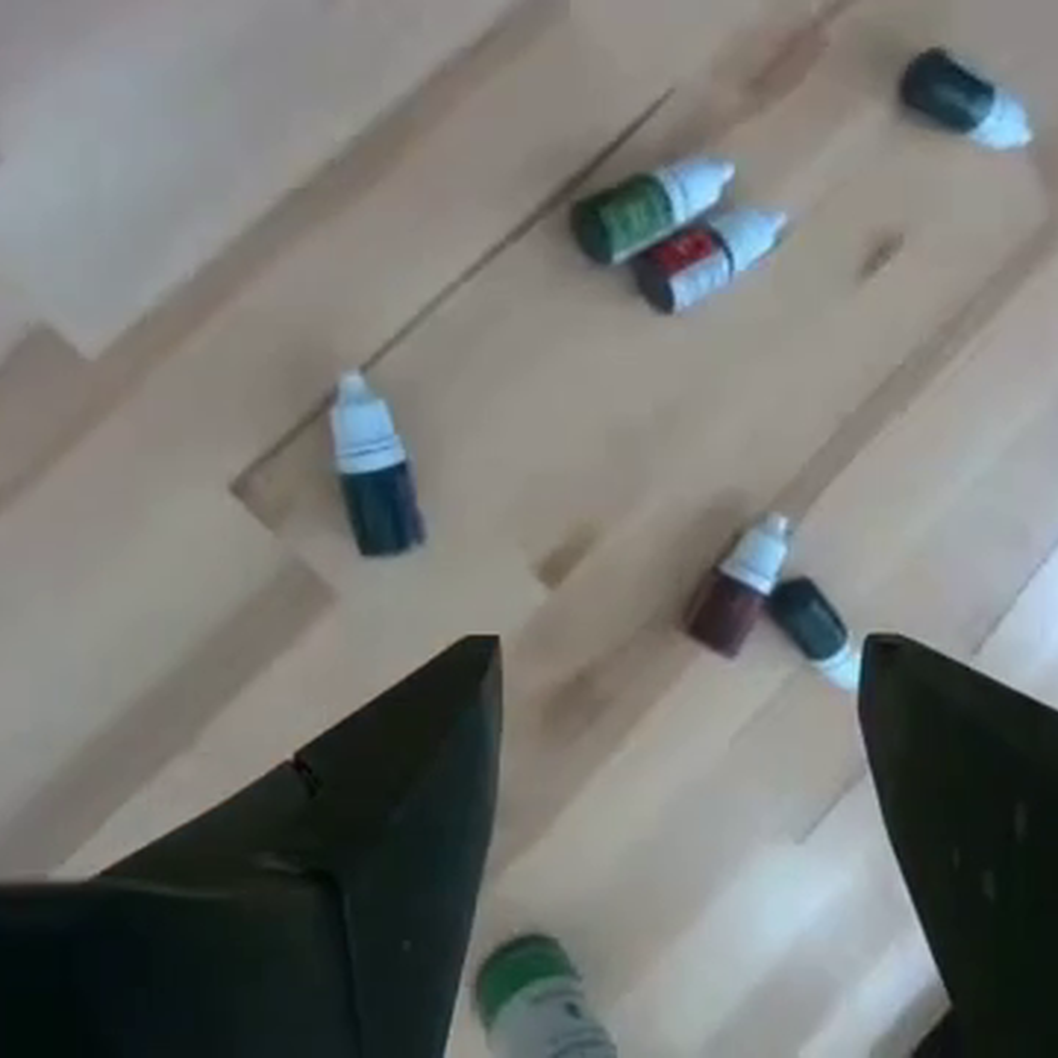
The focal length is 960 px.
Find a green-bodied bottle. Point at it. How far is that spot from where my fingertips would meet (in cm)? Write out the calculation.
Where the fingertips would meet: at (705, 689), depth ≈ 10.9 cm
Green-bodied bottle: at (653, 204), depth ≈ 26.6 cm
Forward = object depth - fingertip depth = 26.6 - 10.9 = 15.7 cm
Right of the fingertips ≈ 0.1 cm
Down from the fingertips ≈ -10.8 cm
Distance = √(forward² + right² + down²) = √(15.7² + 0.1² + (-10.8)²) = 19.1 cm
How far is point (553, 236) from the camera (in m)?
0.269
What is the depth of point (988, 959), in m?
0.086
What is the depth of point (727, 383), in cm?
30.1
